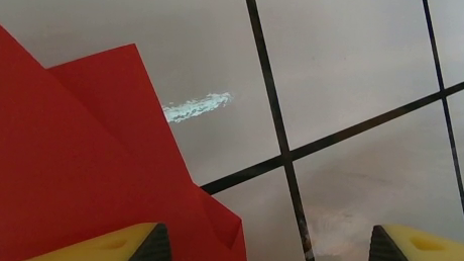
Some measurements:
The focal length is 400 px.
<question>Horizontal alignment with the red paper at (x=65, y=164) requires moving which way, left or right? Tell me briefly.</question>
<answer>For the red paper at (x=65, y=164), it's left.</answer>
